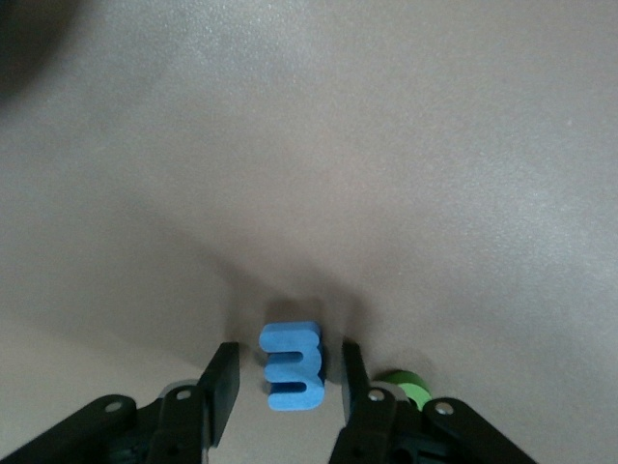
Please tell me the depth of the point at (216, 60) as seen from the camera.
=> I'd say 13.0 cm.
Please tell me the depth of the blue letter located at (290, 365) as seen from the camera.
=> I'd say 14.8 cm.
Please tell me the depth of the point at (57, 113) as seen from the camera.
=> I'd say 13.7 cm.
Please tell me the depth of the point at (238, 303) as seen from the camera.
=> I'd say 15.2 cm.
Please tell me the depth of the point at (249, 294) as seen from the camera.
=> I'd say 15.1 cm.
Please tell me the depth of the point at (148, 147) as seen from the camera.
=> I'd say 13.9 cm.
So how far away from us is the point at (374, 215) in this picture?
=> Estimated at 14.0 cm.
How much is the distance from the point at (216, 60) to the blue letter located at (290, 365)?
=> Roughly 11.7 cm.
